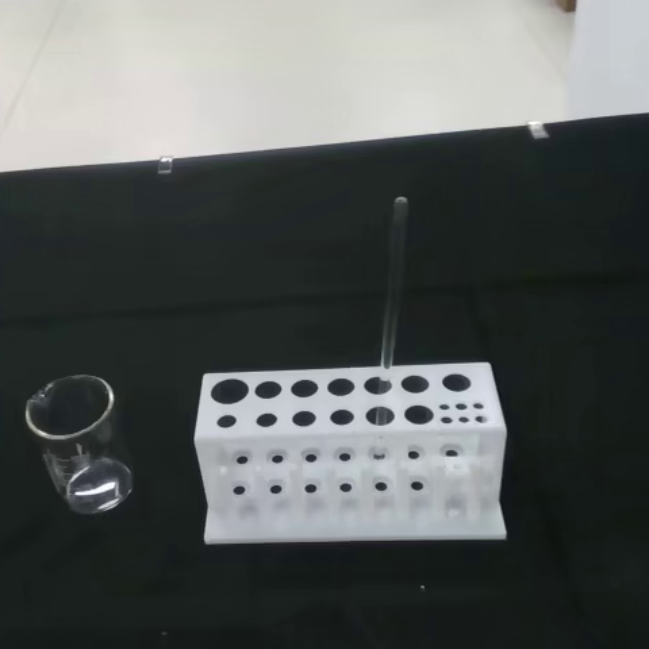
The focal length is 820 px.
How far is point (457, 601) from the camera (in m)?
0.591
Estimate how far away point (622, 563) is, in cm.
60.1
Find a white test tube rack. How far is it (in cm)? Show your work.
Location: (352, 453)
Endpoints: (198, 455), (503, 450)
Apparent span = √((503 − 198)² + (455 − 450)²) = 305 px
Real span ≈ 22.7 cm
Distance = focal length × real span ÷ apparent span = 820 × 22.7 ÷ 305 = 61.0 cm
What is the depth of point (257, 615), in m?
0.596
